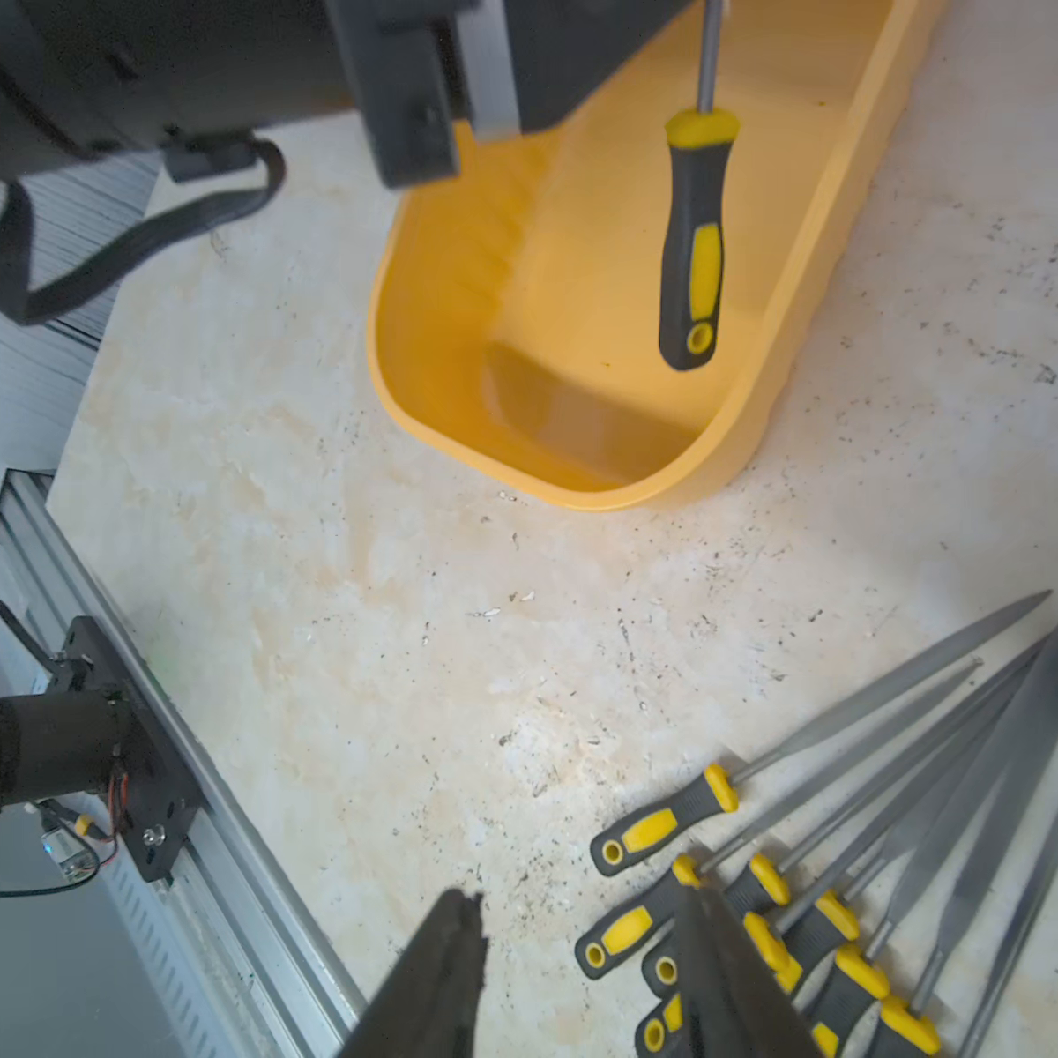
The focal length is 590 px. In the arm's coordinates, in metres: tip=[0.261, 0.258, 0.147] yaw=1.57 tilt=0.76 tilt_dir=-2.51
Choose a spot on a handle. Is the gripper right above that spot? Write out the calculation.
Handle: at (643, 831)
Where the gripper would land: (771, 746)
Error right in the image ~ -0.048 m
Error up in the image ~ -0.032 m
Image right, in the arm's axes = (cos(yaw), sin(yaw)) = (cos(1.57), sin(1.57)) = (0.001, 1.000)
Image up, in the arm's axes = (-sin(yaw), cos(yaw)) = (-1.000, 0.001)
Move = error right * image right + error up * image up = -0.048 * (0.001, 1.000) + (-0.032) * (-1.000, 0.001) = (0.032, -0.048) m
New position = tip + move = (0.261, 0.258) + (0.032, -0.048) = (0.293, 0.210) m
Length of the move = sqrt(0.032**2 + (-0.048)**2) = 0.058 m
Lined up (within 0.02 m)? 0.058 >= 0.02, so no
